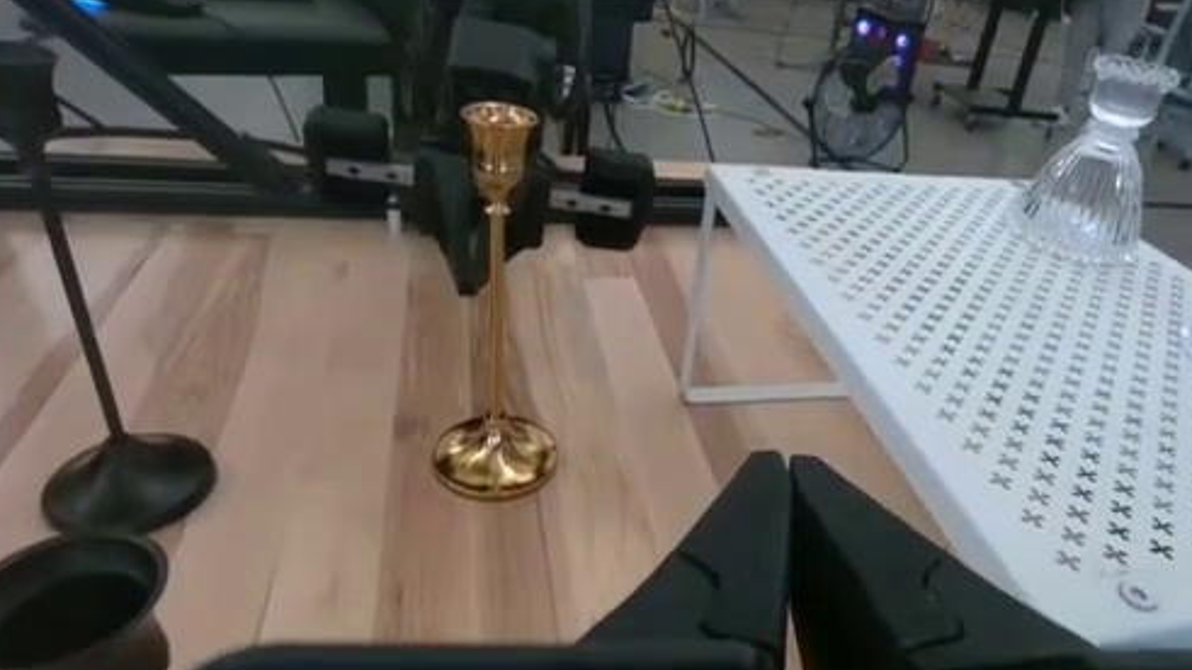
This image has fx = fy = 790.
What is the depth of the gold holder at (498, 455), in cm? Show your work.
True size ≈ 19.6 cm
Edges: (495, 103), (495, 498)
Size in pixels = 498 - 103 = 395 px
Depth = focal length · true size / size in pixels = 790 · 19.6 / 395 = 39.2 cm
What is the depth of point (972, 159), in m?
3.74
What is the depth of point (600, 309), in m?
0.59
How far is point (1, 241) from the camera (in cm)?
54.4
